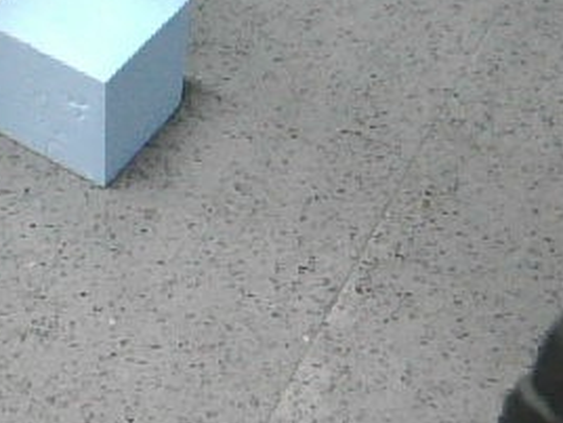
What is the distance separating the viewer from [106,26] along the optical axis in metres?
0.383

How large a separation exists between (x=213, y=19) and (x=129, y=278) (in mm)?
156

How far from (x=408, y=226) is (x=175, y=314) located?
0.341 feet

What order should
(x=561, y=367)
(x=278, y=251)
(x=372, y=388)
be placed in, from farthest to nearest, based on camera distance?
(x=278, y=251)
(x=372, y=388)
(x=561, y=367)

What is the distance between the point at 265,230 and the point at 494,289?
0.293 ft

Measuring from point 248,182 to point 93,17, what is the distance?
0.302 feet

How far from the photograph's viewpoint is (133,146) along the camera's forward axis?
41.6 cm

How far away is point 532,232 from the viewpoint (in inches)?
16.84

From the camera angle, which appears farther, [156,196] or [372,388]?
[156,196]

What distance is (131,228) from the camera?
0.399m

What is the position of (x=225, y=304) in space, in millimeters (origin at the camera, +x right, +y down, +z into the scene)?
(-21, 34, 383)

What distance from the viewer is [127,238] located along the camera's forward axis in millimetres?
395

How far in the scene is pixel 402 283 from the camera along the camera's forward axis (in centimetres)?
40.1

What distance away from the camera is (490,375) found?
0.381m

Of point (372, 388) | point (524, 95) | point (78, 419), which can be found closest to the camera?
point (78, 419)

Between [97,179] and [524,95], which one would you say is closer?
[97,179]

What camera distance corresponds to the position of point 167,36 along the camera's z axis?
398 mm

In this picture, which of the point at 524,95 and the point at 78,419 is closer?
the point at 78,419

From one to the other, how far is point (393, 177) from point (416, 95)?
53 mm

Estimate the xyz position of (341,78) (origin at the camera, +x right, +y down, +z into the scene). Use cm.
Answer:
(2.7, -6.0, 47.1)

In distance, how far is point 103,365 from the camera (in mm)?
358

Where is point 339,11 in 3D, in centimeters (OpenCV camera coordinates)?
(2.7, -9.6, 50.1)

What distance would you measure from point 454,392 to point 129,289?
0.399 feet
